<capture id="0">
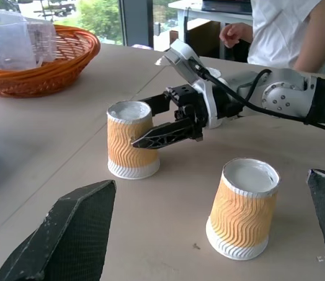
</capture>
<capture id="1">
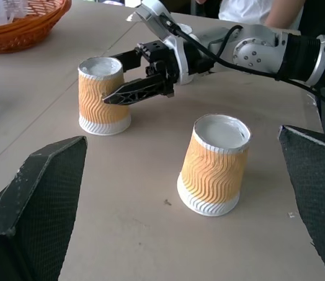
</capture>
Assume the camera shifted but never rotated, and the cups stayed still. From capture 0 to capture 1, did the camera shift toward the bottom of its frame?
yes

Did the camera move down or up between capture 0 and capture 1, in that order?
down

